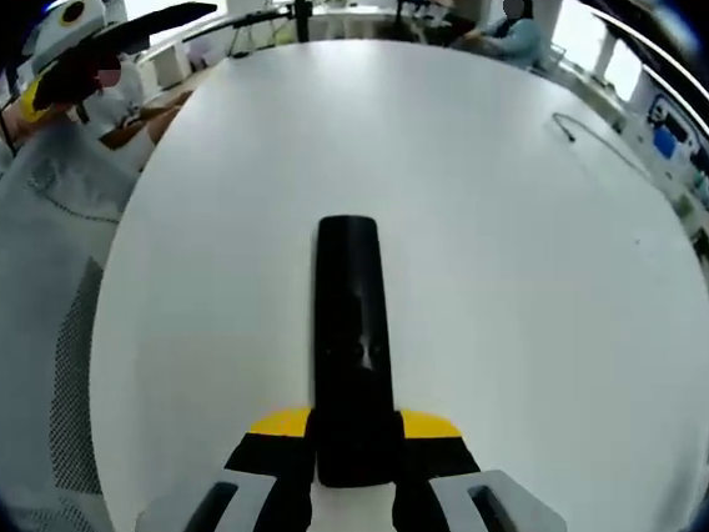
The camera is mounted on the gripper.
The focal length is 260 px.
Q1. At what distance from the camera does the long black remote control at x=352, y=349 appear? Reply in plain English.
A1. 0.116 m or so.

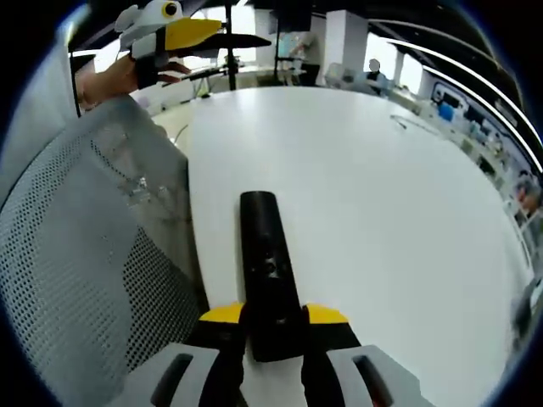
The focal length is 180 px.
Q2. At what distance from the camera does the black remote control at x=267, y=270 appear? Reply in plain English.
A2. 0.114 m or so.

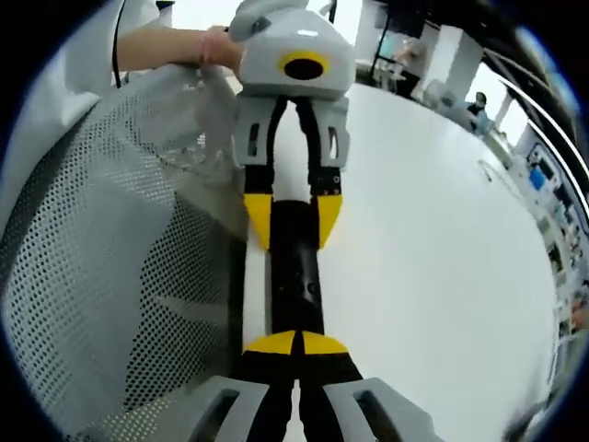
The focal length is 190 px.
Q3. At what distance from the camera does the remote control at x=296, y=281 appear? Reply in plain English.
A3. 0.139 m or so.

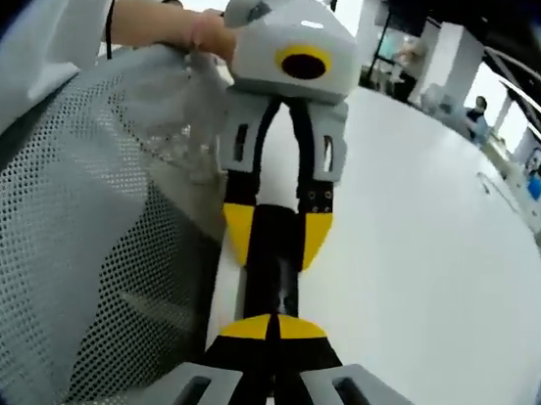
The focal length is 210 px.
Q4. At what distance from the camera does pixel x=356, y=376 appear? Reply in plain English.
A4. 0.042 m or so.

